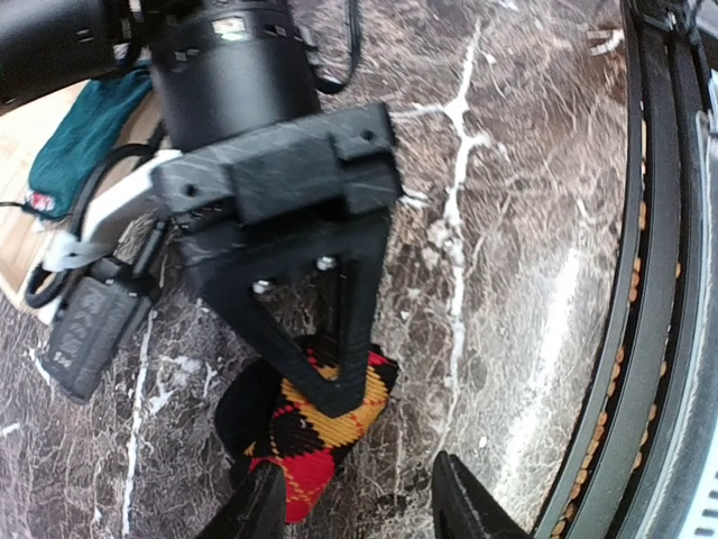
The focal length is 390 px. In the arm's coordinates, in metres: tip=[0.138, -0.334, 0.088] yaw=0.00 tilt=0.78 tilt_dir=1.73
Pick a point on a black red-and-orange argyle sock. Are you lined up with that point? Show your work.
Black red-and-orange argyle sock: at (307, 442)
Spot straight below the gripper: (383, 443)
Gap right in the picture ≈ -0.026 m
Gap up in the picture ≈ 0.003 m
Picture right, in the arm's axes = (cos(yaw), sin(yaw)) = (cos(0.00), sin(0.00)) = (1.000, 0.000)
Picture up, in the arm's axes = (-sin(yaw), cos(yaw)) = (0.000, 1.000)
Move = gap right * picture right + gap up * picture up = -0.026 * (1.000, 0.000) + 0.003 * (0.000, 1.000) = (-0.026, 0.003) m
New position = tip + move = (0.138, -0.334) + (-0.026, 0.003) = (0.112, -0.331) m
Length of the move = sqrt((-0.026)^2 + 0.003^2) = 0.026 m
Lined up (within 0.02 m)? 0.026 >= 0.02, so no
